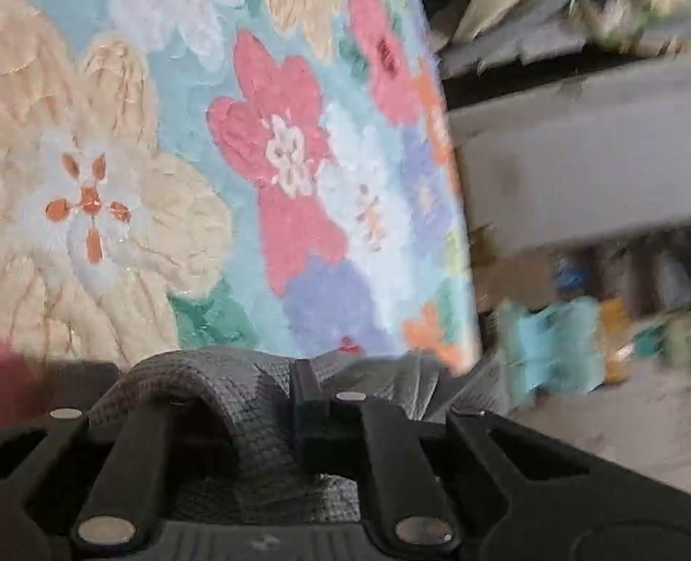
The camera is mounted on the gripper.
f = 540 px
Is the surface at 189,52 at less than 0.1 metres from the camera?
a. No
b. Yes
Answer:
a
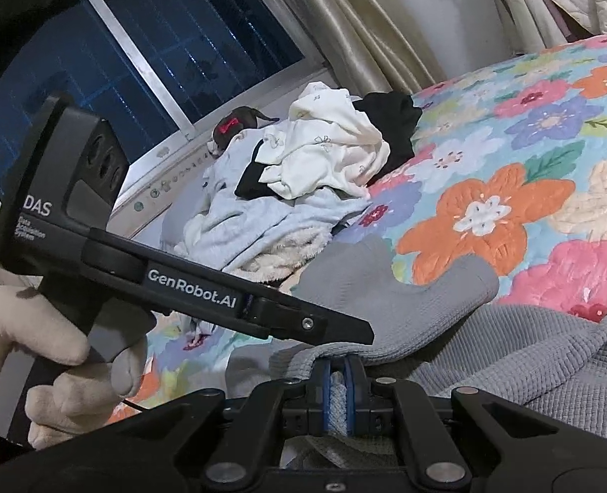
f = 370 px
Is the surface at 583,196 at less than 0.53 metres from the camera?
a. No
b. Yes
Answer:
b
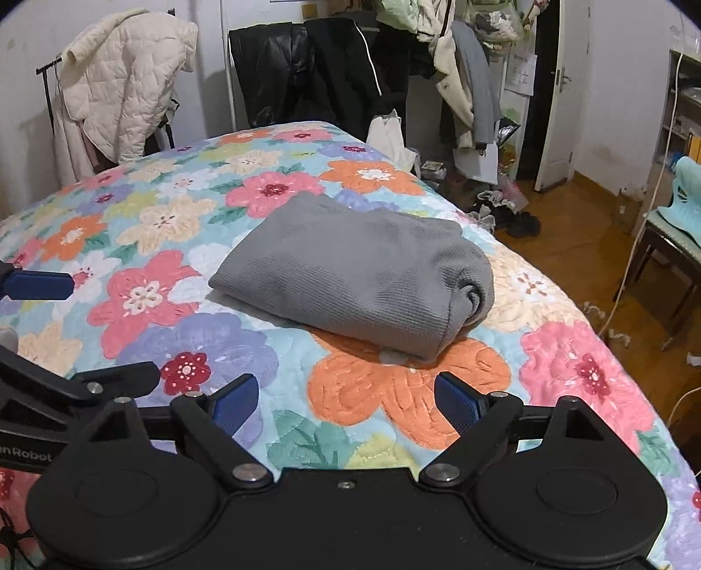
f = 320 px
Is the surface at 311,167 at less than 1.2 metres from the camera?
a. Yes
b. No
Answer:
a
